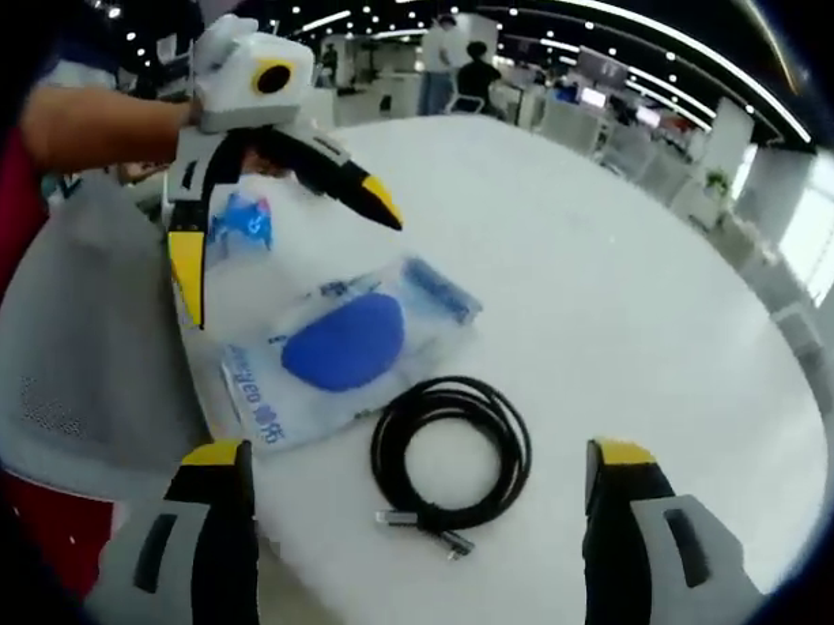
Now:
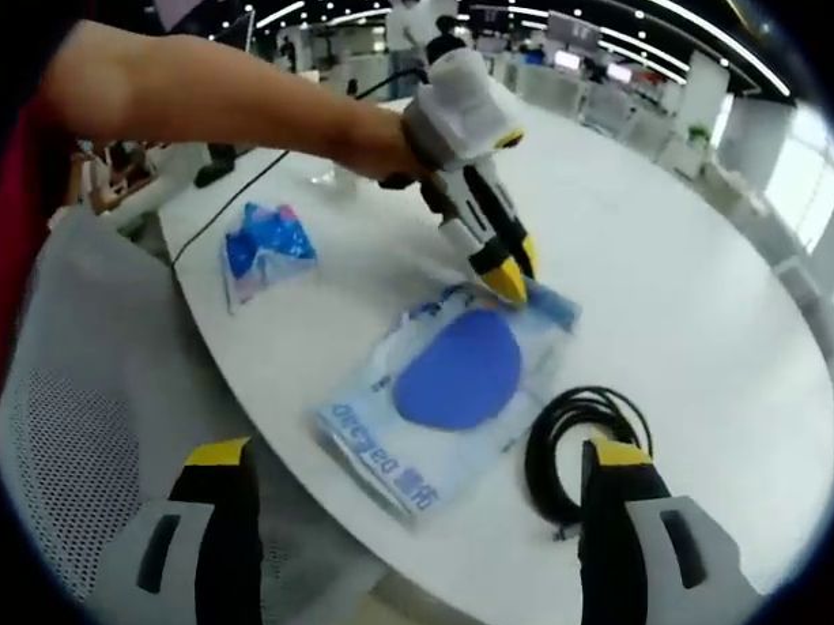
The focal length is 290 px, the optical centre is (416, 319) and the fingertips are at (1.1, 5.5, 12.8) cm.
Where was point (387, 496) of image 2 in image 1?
[244, 421]
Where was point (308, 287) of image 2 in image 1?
[257, 263]
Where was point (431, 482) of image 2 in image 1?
[282, 422]
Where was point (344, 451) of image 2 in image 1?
[226, 377]
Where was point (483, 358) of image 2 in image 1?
[367, 334]
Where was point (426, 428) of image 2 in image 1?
[300, 380]
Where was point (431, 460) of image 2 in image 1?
[290, 405]
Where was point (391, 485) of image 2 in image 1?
[249, 413]
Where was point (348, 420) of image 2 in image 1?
[239, 357]
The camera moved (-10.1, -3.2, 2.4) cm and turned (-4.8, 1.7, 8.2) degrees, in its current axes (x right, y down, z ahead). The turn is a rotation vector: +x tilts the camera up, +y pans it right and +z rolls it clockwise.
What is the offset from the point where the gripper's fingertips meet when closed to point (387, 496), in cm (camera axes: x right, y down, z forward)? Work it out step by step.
Same point in image 1: (244, 421)
Lens distortion: too large to triangulate
Depth ~ 15.3 cm
Right of the camera ~ -1.8 cm
Down from the camera ~ 10.9 cm
From the fingertips = (right, down, depth) - fingertips = (-1.8, 10.9, 15.3) - (1.1, 5.5, 12.8) = (-2.9, 5.4, 2.5) cm
Between the fingers? no
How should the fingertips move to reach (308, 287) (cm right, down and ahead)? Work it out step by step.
Same point in image 1: (257, 263)
Lens distortion: too large to triangulate
Depth ~ 26.6 cm
Right of the camera ~ -10.5 cm
Down from the camera ~ -3.0 cm
From the fingertips = (right, down, depth) - fingertips = (-10.5, -3.0, 26.6) - (1.1, 5.5, 12.8) = (-11.6, -8.5, 13.8) cm
Between the fingers? no
